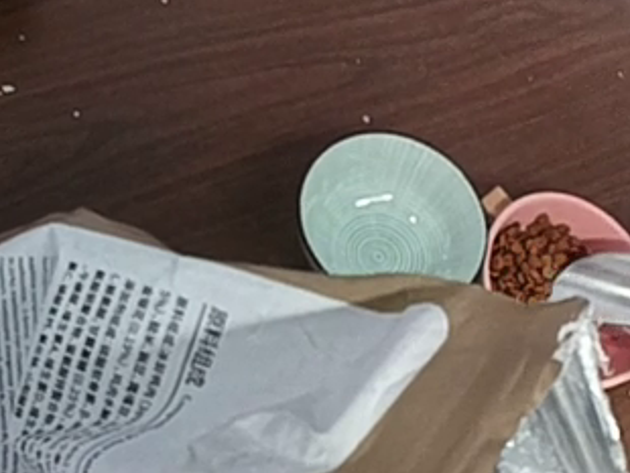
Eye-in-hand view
- Tell me the distance from the camera to the point at column 281, row 252.
- It's roughly 42.1cm from the lens.
- How far does the point at column 547, row 11 lie from the point of view of this shot?
- The depth is 58.8cm.
- which one is more distant the point at column 456, row 364 or the point at column 374, row 106
- The point at column 374, row 106 is more distant.
- If I'm looking through this camera, how far away is the point at column 517, row 362?
- I'd say 13.1cm.
- Camera distance of the point at column 279, row 45?
- It's roughly 49.7cm from the lens.
- What distance separates the point at column 557, row 161 from the camera?
- The point at column 557, row 161 sits about 50.5cm away.
- How far is the point at column 557, row 161 from the point at column 374, row 106?
- The distance is about 14.9cm.
